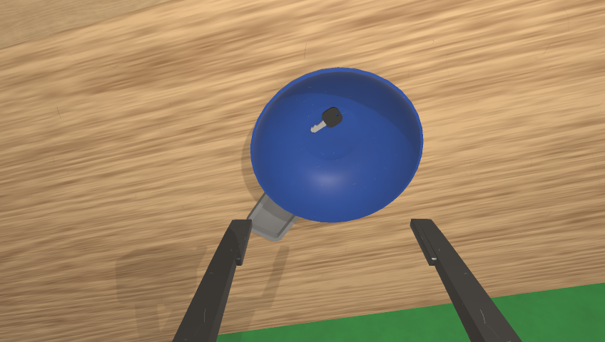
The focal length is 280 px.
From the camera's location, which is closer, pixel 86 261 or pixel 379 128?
pixel 379 128

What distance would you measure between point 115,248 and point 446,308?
705 mm

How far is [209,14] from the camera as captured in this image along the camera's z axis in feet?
1.04

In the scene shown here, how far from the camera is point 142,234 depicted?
483mm

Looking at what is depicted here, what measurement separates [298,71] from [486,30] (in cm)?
22.0

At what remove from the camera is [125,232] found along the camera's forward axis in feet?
1.58

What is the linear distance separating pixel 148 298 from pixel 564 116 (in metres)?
0.76

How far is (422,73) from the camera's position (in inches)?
13.73

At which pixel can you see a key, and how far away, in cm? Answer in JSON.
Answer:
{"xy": [329, 119], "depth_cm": 37.0}

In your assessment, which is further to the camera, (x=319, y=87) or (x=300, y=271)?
(x=300, y=271)

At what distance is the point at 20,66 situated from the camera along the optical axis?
344mm

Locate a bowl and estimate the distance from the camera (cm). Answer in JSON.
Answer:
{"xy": [341, 153], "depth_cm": 40.0}

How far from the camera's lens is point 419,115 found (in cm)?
37.6

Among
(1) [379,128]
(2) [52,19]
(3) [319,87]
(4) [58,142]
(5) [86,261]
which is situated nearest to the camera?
(3) [319,87]

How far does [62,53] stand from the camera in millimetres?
336

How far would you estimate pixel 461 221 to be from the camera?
1.543 feet

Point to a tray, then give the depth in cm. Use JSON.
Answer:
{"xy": [270, 219], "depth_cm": 46.3}

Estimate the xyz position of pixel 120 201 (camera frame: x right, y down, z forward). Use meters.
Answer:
(-0.286, 0.048, 0.447)

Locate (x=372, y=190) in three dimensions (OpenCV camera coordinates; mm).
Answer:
(95, 27, 389)

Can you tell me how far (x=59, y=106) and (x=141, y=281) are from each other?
346 mm
